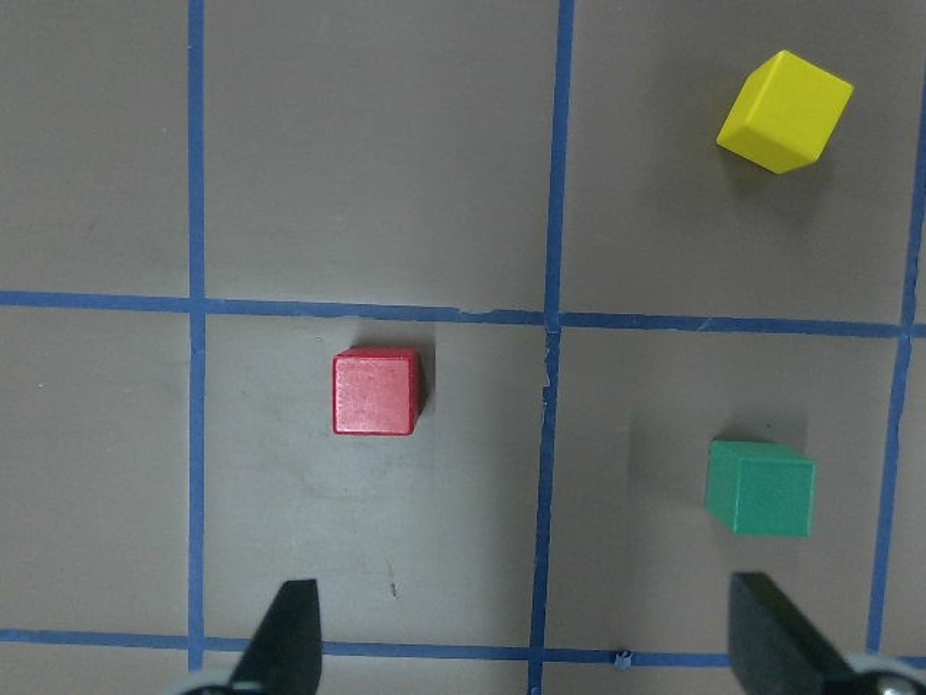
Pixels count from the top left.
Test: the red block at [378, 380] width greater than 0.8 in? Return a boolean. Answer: true
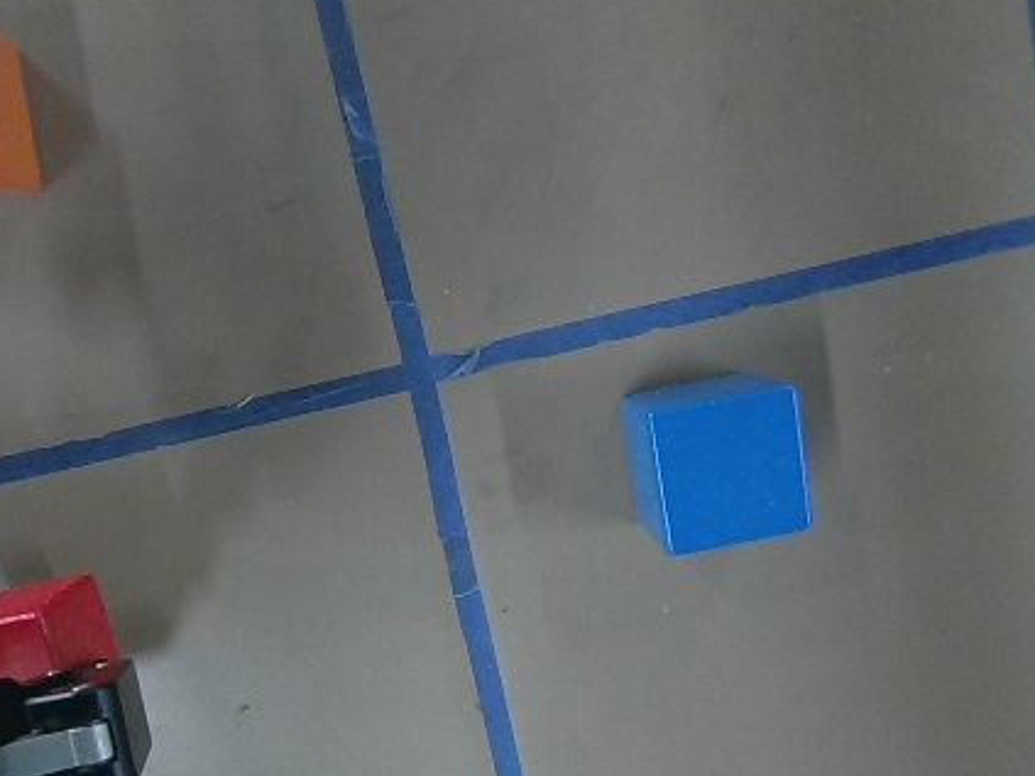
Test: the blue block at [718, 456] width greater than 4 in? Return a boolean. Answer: false
